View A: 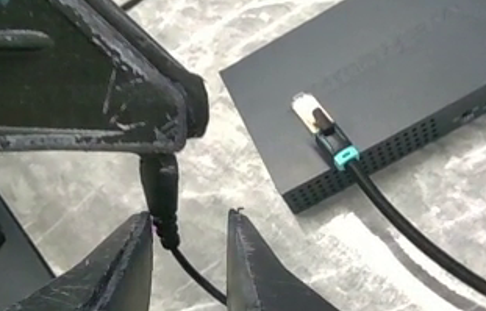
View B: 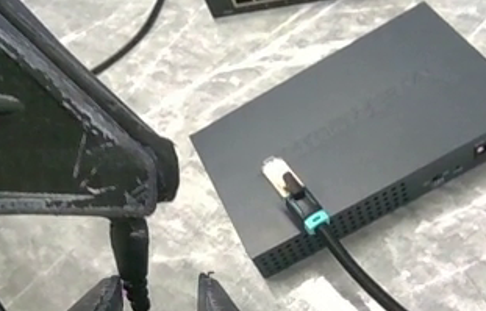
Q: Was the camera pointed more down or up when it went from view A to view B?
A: up
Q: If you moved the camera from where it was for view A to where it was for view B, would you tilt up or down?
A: up
